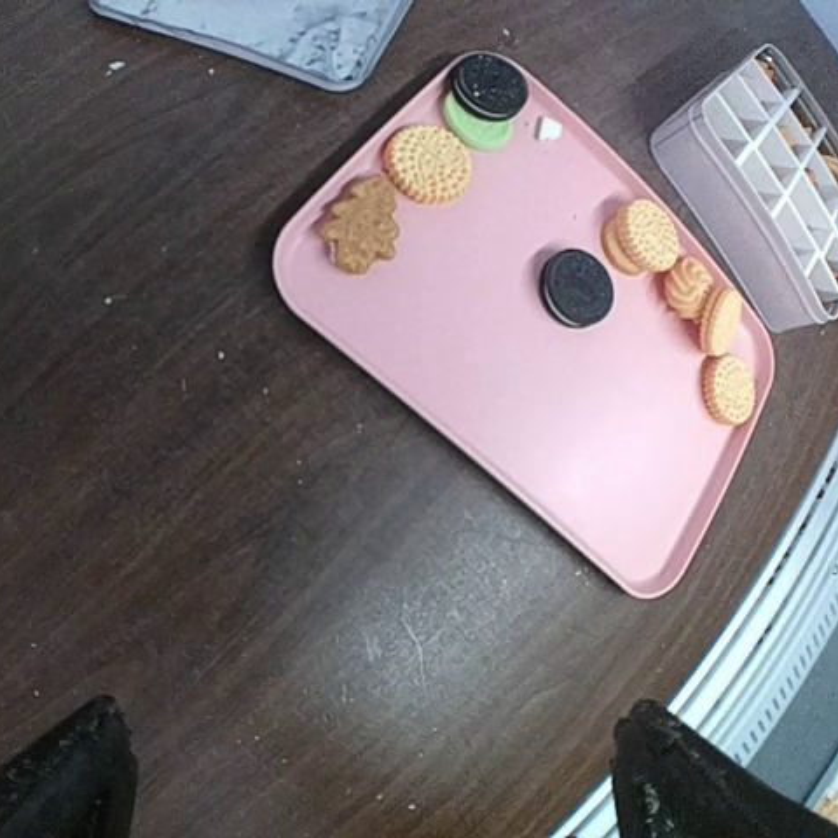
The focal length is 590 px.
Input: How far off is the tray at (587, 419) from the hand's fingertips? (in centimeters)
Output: 26.7 centimeters
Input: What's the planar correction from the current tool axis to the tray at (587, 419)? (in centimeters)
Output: right: 12.2 centimeters / down: 3.7 centimeters
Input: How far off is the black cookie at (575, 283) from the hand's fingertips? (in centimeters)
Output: 28.4 centimeters
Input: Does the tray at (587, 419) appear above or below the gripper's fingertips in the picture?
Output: above
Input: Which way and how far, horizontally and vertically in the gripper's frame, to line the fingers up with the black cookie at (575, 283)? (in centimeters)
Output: right: 11.4 centimeters / up: 3.7 centimeters
